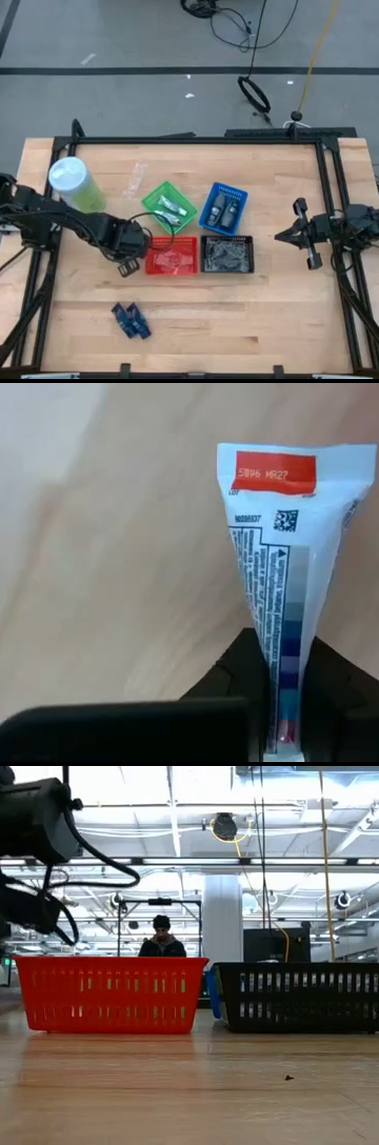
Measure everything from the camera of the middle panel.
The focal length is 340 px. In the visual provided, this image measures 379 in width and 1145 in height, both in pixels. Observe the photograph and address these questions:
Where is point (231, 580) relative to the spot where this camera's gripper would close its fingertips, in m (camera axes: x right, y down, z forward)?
(-0.014, -0.018, 0.003)

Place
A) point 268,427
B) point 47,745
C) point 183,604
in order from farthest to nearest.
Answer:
point 183,604 > point 268,427 > point 47,745

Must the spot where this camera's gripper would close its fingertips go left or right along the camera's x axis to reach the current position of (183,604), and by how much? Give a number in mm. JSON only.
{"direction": "left", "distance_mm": 29}

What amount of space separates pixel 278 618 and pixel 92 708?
49 millimetres

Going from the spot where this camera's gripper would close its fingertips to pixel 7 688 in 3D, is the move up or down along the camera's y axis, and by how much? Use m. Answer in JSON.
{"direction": "down", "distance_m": 0.025}

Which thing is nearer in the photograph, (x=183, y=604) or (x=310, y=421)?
(x=310, y=421)

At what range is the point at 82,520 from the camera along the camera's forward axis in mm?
117

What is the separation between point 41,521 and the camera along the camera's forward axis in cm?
12.0

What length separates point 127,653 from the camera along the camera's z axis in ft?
0.412

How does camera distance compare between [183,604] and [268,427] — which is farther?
[183,604]

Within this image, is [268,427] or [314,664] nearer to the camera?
[314,664]

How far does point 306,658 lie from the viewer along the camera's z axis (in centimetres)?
7.5

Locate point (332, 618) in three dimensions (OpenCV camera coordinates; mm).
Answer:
(46, 15, 104)

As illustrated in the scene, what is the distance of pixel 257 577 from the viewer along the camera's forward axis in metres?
0.078

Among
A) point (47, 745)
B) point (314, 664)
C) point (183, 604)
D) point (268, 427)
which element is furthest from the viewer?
point (183, 604)

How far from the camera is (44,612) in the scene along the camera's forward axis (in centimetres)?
12.9

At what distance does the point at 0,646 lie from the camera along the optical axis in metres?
0.138

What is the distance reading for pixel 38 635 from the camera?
0.434ft

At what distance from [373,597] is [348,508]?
0.130 feet

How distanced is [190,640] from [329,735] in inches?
2.49

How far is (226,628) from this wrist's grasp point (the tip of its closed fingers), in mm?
17

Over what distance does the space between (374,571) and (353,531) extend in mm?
14

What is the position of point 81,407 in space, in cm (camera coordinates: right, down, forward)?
(-3.1, -4.9, 10.8)

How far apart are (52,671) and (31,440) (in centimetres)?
8.1

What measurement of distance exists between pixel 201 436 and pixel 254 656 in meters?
0.065

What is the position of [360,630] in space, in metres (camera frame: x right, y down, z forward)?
(0.055, 0.019, 0.103)

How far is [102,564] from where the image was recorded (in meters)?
0.119
